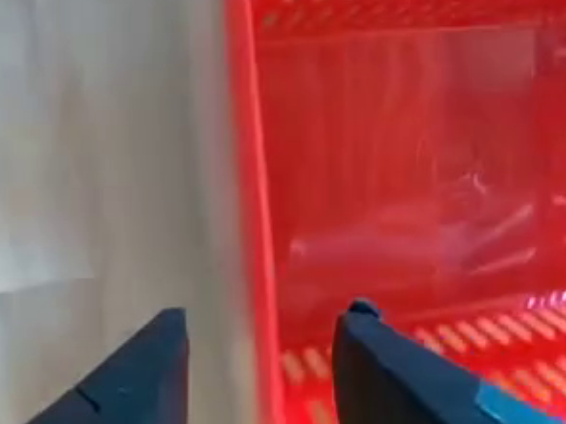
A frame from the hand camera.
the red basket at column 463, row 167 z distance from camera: 23.6 centimetres
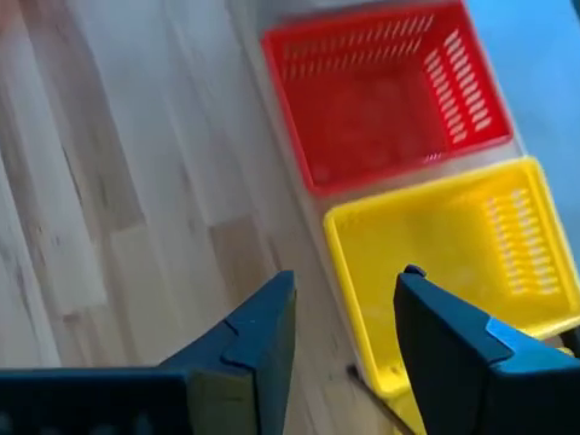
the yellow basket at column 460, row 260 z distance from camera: 30.7 centimetres
